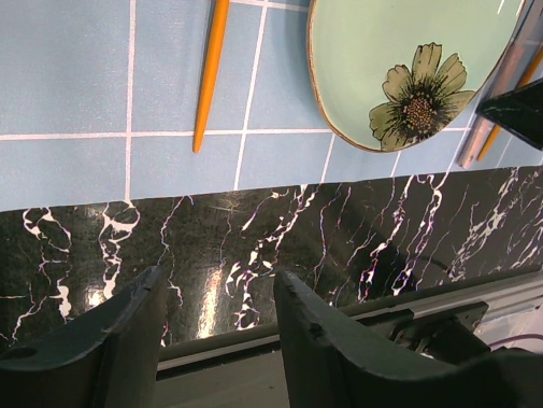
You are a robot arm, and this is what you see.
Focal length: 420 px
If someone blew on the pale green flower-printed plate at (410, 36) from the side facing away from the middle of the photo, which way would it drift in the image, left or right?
Left

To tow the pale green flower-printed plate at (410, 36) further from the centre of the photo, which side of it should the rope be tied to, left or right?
Right

